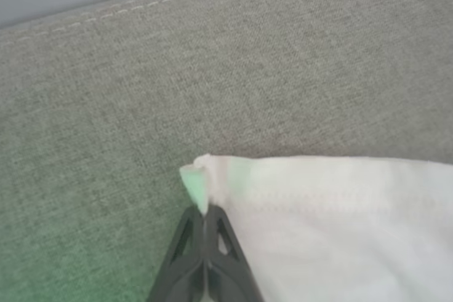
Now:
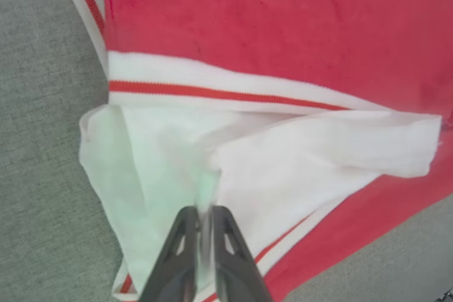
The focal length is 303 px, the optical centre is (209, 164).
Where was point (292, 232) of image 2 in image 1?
out of view
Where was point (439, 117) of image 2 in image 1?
out of view
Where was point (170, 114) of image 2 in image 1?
out of view
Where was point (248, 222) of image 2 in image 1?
out of view
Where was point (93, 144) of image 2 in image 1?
out of view
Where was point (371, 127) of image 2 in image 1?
out of view
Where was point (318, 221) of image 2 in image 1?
out of view
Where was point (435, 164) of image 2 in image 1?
out of view
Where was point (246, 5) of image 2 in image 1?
out of view
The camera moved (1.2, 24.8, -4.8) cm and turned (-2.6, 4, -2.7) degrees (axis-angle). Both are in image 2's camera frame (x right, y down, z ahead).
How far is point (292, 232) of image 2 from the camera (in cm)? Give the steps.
In image 1: out of view, so can't triangulate
Depth: about 17.7 cm
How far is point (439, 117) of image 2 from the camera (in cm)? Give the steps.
In image 1: out of view, so can't triangulate
Depth: about 19.7 cm
